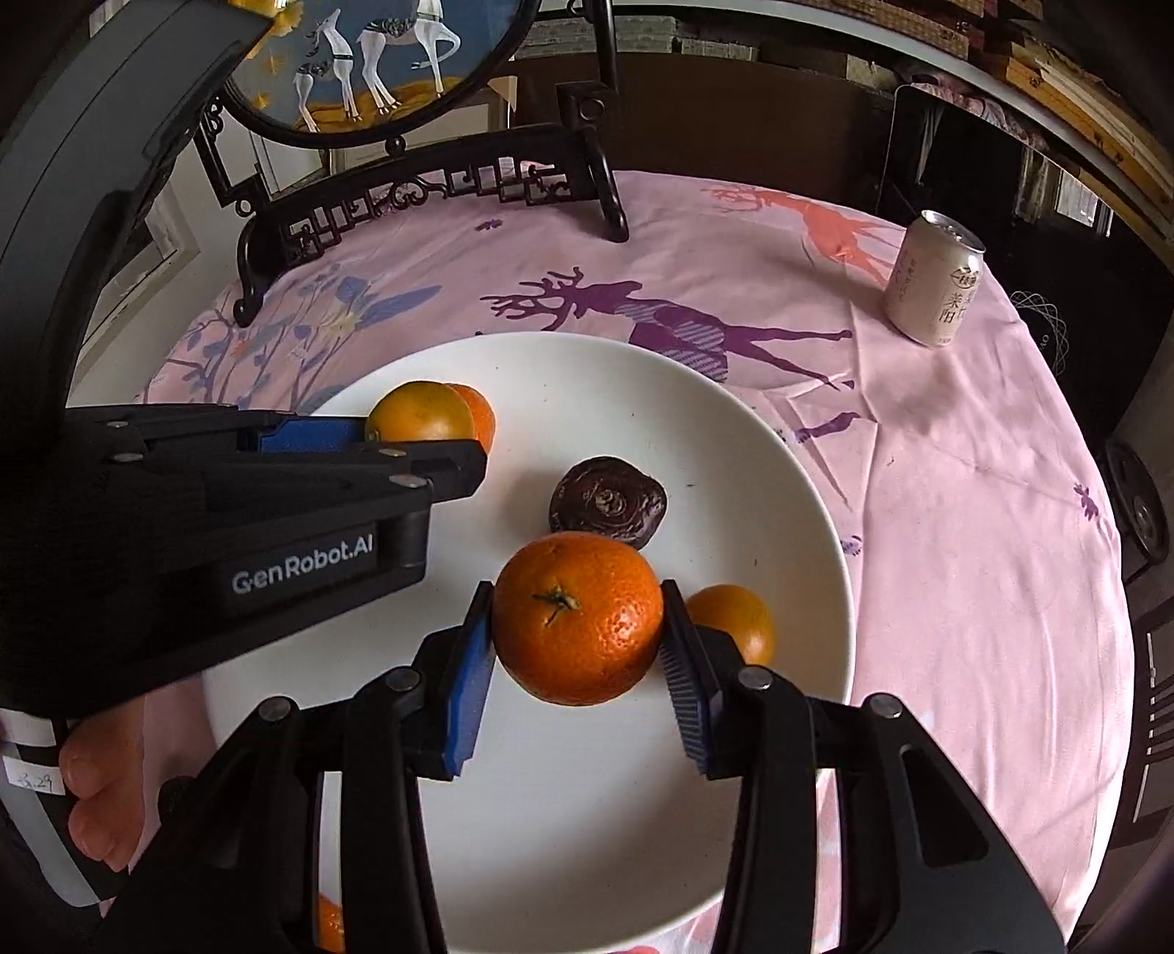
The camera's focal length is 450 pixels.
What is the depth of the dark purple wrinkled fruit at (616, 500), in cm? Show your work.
Physical span: about 4.1 cm
Endpoints: (555, 488), (665, 511)
Apparent span = sqrt((665 - 555)^2 + (511 - 488)^2) = 112 px
Depth = focal length * physical span / apparent span = 450 * 4.1 / 112 = 16.5 cm
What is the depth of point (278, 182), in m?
0.888
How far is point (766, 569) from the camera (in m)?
0.154
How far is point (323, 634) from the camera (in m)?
0.159
